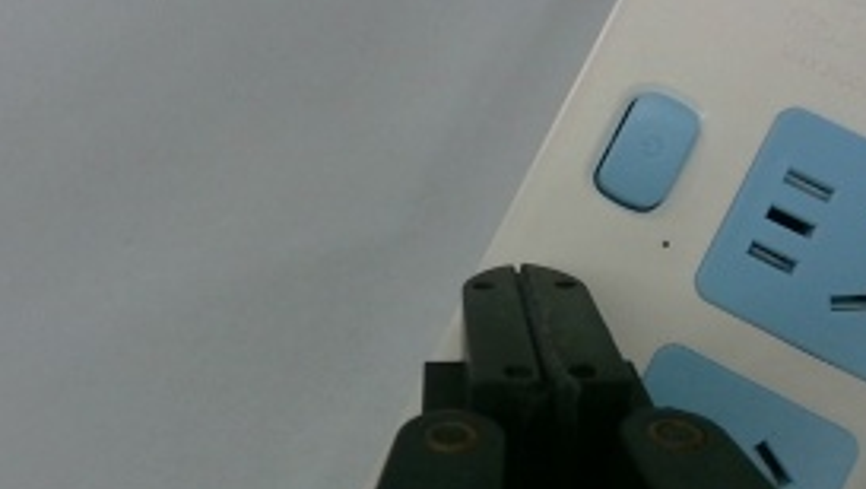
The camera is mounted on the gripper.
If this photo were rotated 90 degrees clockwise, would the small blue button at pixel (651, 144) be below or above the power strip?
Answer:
above
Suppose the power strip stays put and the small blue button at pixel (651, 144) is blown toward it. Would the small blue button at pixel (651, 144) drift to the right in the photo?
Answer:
yes
